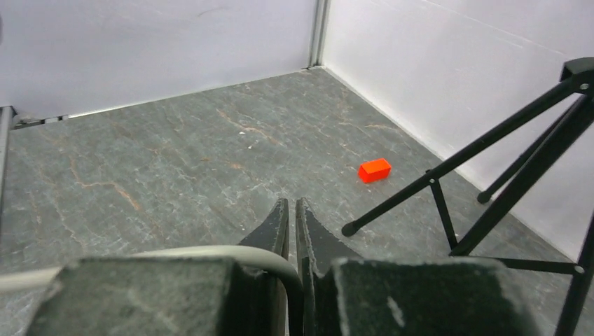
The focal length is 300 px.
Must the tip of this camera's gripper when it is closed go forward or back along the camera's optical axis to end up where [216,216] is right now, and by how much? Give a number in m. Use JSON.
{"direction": "forward", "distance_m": 0.305}

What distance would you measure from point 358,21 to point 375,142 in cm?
31.5

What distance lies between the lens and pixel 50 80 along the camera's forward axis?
2.002 feet

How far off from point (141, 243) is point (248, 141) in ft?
0.86

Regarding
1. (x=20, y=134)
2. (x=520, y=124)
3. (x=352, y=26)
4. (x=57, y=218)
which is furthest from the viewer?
(x=352, y=26)

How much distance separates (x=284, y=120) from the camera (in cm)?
64.6

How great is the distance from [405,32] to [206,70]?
474 mm

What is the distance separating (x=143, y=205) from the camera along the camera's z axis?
45.8 centimetres

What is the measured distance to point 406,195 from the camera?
364 mm

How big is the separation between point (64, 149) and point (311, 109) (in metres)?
0.48

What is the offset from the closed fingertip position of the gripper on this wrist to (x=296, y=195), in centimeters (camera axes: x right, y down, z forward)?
(0.3, 2.7, 34.9)

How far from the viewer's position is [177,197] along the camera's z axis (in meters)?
0.47

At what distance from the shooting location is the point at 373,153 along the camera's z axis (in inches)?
23.35

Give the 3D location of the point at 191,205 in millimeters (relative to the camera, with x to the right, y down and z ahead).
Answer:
(-160, 56, 465)

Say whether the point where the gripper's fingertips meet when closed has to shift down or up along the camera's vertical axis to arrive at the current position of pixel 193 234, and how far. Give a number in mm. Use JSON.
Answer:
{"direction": "down", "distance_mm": 77}

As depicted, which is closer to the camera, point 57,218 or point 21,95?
point 57,218

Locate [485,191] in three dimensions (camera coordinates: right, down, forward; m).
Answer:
(0.317, 0.037, 0.501)

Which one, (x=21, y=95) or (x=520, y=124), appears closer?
(x=520, y=124)

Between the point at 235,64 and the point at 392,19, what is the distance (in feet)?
1.30

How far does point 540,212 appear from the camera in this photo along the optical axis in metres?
0.49

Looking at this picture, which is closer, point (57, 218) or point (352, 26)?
point (57, 218)

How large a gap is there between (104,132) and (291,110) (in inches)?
14.77

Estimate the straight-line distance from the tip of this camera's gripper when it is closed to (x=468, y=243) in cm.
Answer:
34.1

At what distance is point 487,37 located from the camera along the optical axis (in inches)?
19.31

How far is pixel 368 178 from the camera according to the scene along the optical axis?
0.53 meters

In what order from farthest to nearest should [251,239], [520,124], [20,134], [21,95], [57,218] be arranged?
[21,95]
[20,134]
[57,218]
[520,124]
[251,239]

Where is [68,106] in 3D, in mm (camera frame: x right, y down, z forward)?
(-496, -136, 655)
